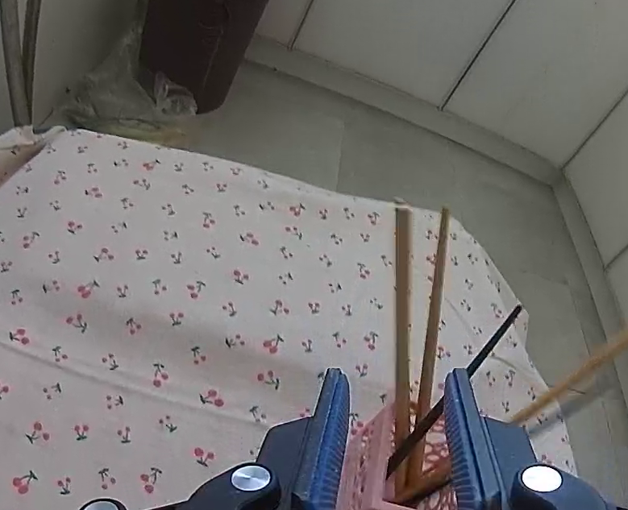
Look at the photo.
[INFO] measured depth of the spot at (379, 503): 23.0 cm
[INFO] camera range to the spot at (188, 93): 86.9 cm
[INFO] estimated depth of the spot at (455, 416): 9.5 cm
[INFO] the spot at (383, 255) compared to the spot at (583, 454), nearer: the spot at (383, 255)
[INFO] sensor-to-spot at (159, 85) distance: 84.5 cm
